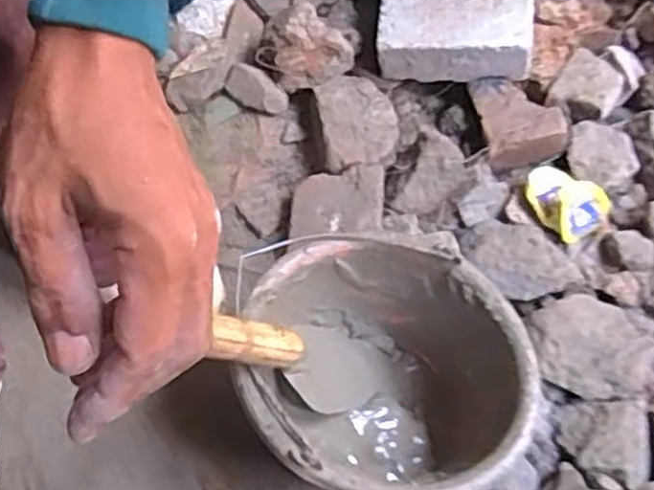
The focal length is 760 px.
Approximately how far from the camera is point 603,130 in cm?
91.4

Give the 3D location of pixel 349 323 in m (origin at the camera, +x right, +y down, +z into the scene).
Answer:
(0.023, 0.079, 0.760)

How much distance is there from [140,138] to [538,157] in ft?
2.35

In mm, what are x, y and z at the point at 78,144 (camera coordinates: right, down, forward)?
(-85, -34, 258)

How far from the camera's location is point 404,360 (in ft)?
2.55

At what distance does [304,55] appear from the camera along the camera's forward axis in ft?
3.02

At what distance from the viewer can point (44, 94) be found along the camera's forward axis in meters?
0.26

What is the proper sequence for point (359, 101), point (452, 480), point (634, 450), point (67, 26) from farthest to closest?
point (359, 101), point (634, 450), point (452, 480), point (67, 26)

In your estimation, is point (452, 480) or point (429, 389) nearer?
point (452, 480)

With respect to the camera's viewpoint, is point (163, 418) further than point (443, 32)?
No

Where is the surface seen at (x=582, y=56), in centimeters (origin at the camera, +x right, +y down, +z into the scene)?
(31.8, -23.5, 96.7)

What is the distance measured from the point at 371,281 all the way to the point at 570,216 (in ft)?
0.89

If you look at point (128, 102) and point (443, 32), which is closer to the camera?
point (128, 102)

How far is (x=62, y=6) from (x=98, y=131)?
0.05 metres

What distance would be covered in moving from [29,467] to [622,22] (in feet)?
2.84

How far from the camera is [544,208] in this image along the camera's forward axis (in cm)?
86.0

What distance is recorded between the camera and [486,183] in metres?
0.92

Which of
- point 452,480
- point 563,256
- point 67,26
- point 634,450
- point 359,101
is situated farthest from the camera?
point 359,101

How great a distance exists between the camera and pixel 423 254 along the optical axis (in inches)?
27.45

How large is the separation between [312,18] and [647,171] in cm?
43.5

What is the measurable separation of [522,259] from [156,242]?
637 mm

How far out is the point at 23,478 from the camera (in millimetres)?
687

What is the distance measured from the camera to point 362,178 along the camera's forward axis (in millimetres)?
877
